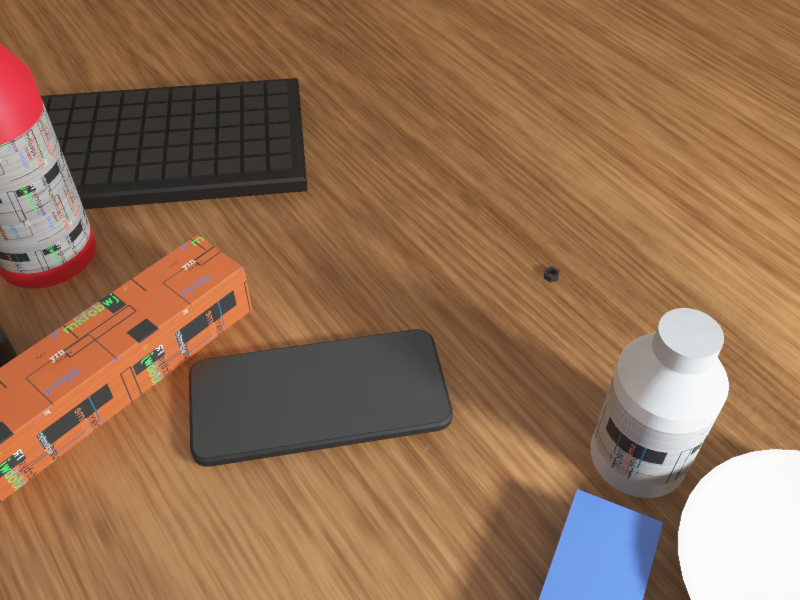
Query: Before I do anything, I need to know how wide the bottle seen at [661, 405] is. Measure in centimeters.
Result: 5.2 centimetres
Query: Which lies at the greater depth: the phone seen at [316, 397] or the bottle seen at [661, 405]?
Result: The phone
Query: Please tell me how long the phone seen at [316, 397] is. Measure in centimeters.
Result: 15.0 centimetres
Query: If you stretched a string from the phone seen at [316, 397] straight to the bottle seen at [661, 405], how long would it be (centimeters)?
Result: 19.6 centimetres
